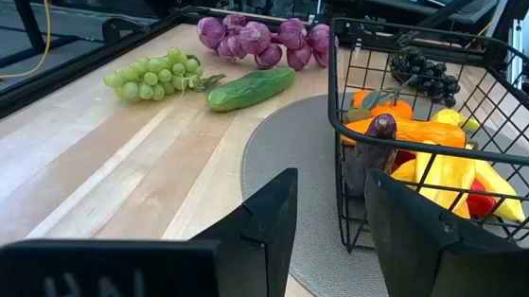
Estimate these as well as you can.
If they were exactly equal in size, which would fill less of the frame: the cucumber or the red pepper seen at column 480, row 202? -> The cucumber.
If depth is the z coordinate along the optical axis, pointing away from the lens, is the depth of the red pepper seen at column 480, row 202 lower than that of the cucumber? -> Yes.
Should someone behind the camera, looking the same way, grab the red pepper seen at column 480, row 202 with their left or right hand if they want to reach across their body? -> Left.
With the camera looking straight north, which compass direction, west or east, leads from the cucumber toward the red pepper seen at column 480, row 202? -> East.
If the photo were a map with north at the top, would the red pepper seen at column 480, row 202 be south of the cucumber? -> Yes.
